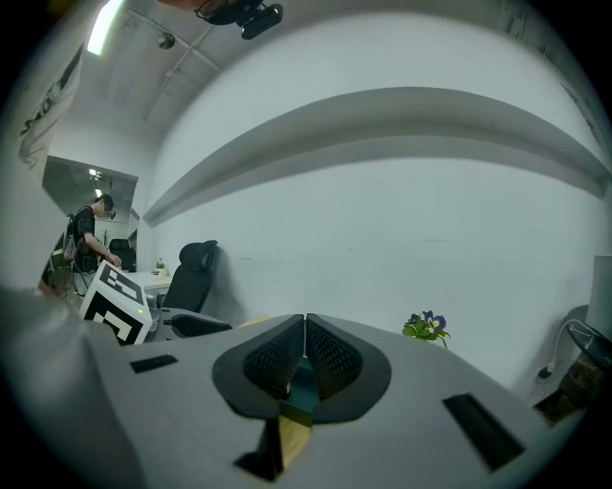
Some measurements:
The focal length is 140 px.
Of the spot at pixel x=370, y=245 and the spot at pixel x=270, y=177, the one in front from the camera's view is the spot at pixel x=370, y=245.
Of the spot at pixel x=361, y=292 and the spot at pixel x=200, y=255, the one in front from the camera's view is the spot at pixel x=361, y=292.
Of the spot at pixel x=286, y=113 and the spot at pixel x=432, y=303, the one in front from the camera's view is the spot at pixel x=432, y=303.
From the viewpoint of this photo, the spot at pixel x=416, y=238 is 37 centimetres away.
